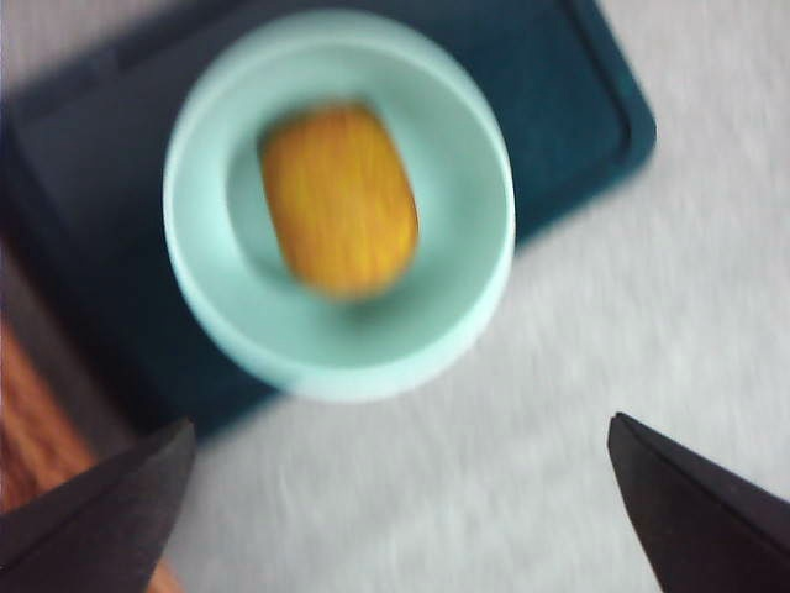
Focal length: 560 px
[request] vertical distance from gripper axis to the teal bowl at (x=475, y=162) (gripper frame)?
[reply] Up 4.4 cm.
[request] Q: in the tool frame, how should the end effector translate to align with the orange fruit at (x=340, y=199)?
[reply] Left 2.5 cm and up 3.2 cm.
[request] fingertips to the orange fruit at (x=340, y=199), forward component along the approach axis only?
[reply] Approximately 10.2 cm.
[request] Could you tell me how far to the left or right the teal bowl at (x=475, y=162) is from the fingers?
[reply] Right 2.7 cm.
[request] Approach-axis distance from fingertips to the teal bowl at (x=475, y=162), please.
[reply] Approximately 11.7 cm.
